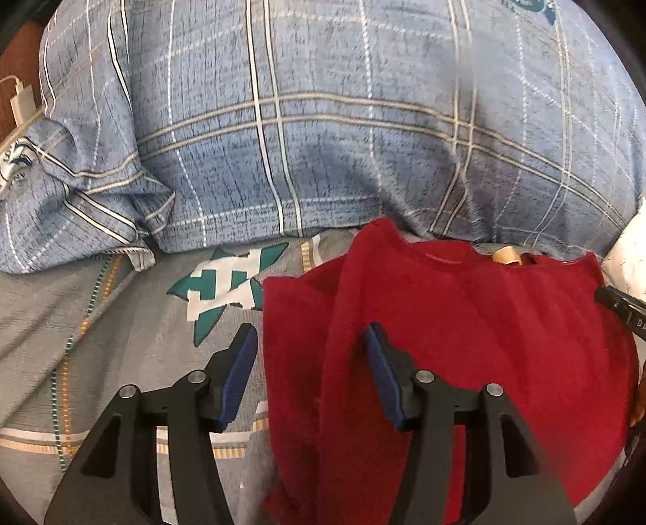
Q1. Along the viewing direction, how far away is the red garment seen at (484, 322)? Round it.
A1. About 13 cm

Q2. Along the viewing direction, how far away is the big blue checked pillow seen at (324, 134)? Round it.
A2. About 15 cm

Q3. Along the viewing direction, how far away is point (182, 77)? Round it.
A3. About 13 cm

